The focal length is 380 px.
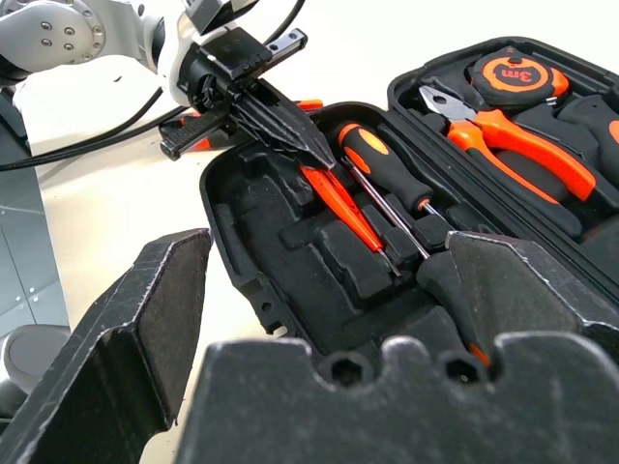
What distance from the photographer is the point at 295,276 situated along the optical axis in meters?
0.221

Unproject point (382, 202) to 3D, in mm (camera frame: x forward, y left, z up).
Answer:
(228, -46, 17)

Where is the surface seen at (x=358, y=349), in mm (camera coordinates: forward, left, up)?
(185, -26, -58)

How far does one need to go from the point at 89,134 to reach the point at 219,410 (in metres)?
0.368

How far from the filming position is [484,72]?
0.281 m

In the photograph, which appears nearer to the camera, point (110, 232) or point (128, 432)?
point (128, 432)

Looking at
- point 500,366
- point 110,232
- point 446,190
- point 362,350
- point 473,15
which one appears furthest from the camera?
point 473,15

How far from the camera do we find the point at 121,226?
0.887 ft

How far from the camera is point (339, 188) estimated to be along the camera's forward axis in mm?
234

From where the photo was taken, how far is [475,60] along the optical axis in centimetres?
29.8

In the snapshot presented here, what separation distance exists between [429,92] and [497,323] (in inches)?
9.38

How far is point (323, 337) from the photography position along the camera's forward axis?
0.637 feet

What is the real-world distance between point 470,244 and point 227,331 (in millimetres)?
155

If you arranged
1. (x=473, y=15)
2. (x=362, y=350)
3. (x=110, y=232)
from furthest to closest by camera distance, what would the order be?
(x=473, y=15) > (x=110, y=232) > (x=362, y=350)

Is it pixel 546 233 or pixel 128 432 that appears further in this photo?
pixel 546 233

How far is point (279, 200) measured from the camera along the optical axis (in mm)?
257

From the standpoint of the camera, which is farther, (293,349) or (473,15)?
(473,15)

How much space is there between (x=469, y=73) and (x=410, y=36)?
10.3 centimetres

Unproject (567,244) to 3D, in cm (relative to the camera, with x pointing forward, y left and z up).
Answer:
(19.0, -13.1, -0.7)

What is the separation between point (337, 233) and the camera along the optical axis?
217 millimetres

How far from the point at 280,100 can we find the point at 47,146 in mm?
239

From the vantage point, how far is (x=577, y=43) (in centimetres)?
32.0

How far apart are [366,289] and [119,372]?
150 millimetres
